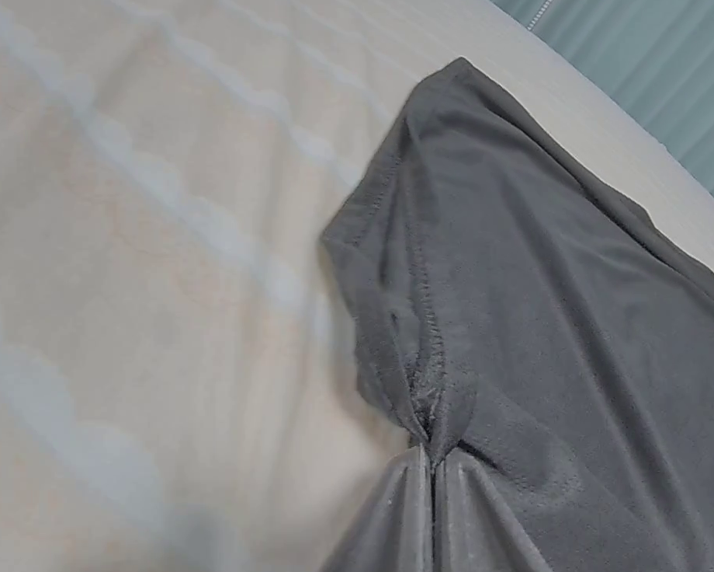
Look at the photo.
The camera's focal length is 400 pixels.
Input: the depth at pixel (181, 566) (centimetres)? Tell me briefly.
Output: Close to 7.9 cm.
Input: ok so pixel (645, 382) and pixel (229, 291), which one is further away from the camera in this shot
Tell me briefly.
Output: I think pixel (645, 382).
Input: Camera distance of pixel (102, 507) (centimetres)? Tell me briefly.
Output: About 8.0 cm from the camera.
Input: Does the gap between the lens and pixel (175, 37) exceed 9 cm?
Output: yes
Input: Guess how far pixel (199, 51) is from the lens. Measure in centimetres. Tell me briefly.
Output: Estimated at 19.1 cm.
